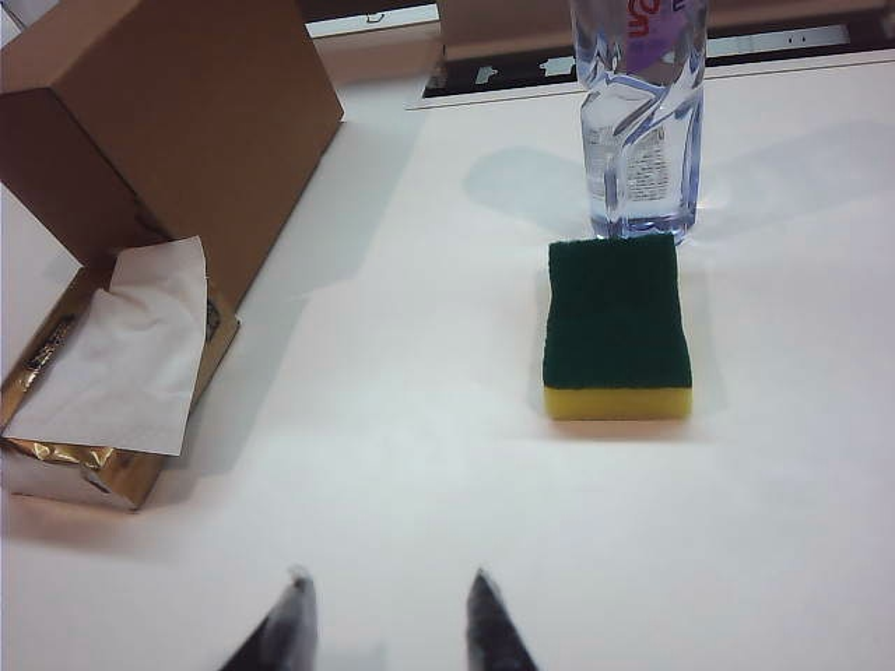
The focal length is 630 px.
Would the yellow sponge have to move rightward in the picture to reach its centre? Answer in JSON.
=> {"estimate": "no"}
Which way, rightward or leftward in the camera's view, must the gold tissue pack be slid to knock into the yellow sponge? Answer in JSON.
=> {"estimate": "rightward"}
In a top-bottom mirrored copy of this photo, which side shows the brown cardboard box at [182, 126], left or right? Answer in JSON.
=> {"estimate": "left"}
